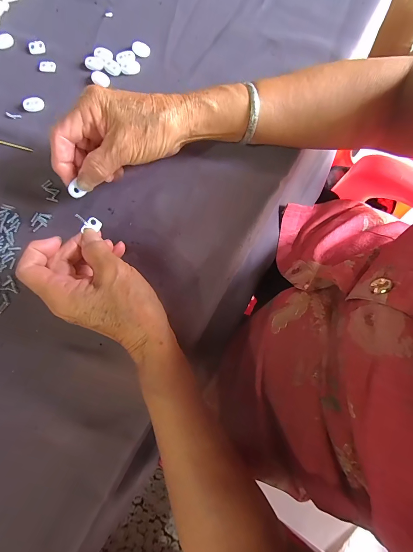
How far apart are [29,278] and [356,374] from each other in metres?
0.255

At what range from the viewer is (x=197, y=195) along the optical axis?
307 millimetres

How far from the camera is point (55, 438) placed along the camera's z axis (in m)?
0.259

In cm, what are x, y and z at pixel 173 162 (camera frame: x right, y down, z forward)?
(-3.6, -12.3, 31.1)

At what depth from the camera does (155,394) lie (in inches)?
8.79

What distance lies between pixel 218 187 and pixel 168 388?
20.5 cm

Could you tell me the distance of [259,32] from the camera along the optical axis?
1.180ft

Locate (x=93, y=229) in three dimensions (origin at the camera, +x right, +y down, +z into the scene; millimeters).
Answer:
(-103, -42, 263)

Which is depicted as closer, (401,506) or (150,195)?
(401,506)

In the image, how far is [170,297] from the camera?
0.287 meters

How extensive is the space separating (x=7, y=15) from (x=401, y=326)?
55.4cm

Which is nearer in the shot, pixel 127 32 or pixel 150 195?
pixel 150 195

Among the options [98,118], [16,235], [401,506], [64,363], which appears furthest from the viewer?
[16,235]

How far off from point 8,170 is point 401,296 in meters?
0.387

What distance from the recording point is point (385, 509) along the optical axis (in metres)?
0.143

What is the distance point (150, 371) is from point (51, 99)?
334mm

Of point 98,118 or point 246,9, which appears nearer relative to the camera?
point 98,118

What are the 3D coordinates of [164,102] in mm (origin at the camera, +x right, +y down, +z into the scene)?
(-36, -149, 247)

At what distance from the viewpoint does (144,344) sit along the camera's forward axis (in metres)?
0.224

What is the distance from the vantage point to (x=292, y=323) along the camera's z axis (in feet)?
0.955

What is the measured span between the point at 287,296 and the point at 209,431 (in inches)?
5.92

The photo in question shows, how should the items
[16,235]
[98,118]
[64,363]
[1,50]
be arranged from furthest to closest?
[1,50] → [16,235] → [64,363] → [98,118]

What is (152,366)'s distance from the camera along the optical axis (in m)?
0.225
